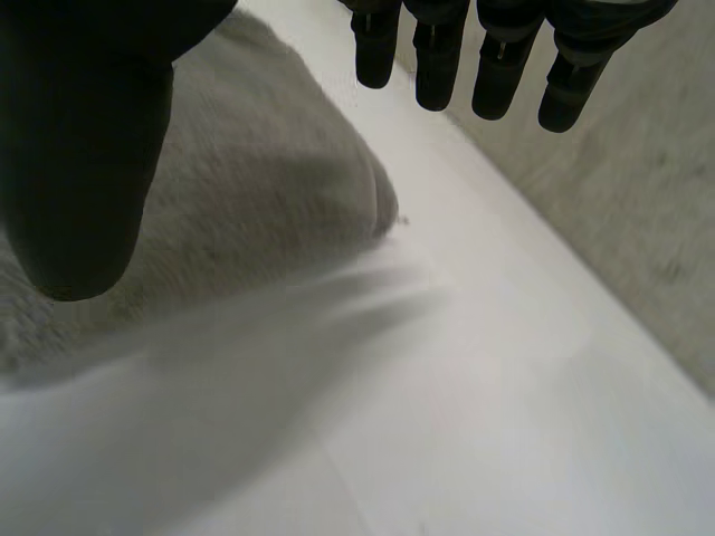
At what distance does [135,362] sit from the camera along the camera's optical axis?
0.158 m

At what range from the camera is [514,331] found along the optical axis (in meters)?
0.330

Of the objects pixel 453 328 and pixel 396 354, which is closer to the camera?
pixel 396 354

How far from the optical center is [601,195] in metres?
0.580

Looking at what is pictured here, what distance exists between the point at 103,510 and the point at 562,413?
0.891ft

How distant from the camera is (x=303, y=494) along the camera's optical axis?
157mm

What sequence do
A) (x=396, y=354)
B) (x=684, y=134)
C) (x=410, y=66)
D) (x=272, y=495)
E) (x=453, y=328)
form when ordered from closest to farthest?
(x=272, y=495) → (x=396, y=354) → (x=453, y=328) → (x=684, y=134) → (x=410, y=66)

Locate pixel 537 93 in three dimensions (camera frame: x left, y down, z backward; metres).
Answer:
(-0.260, -0.241, -0.616)

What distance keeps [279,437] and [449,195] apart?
1.105ft

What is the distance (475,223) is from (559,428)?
21.6 cm

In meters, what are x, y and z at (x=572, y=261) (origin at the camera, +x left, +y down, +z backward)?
(-0.284, -0.003, -0.568)

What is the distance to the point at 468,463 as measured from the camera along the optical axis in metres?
0.212

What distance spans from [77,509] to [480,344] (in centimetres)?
23.4

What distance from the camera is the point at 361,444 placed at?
0.185 m

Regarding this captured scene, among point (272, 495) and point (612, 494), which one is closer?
point (272, 495)

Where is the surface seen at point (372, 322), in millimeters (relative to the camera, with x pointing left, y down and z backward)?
(-10, 32, -243)

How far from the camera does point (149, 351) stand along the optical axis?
0.163m

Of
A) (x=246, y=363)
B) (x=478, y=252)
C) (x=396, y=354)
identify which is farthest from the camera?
(x=478, y=252)

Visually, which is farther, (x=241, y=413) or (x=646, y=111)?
(x=646, y=111)

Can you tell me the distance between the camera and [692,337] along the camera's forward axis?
21.02 inches

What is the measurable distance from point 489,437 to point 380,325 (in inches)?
3.27

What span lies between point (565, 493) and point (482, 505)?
0.235ft

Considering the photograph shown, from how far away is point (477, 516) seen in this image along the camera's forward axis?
194 mm
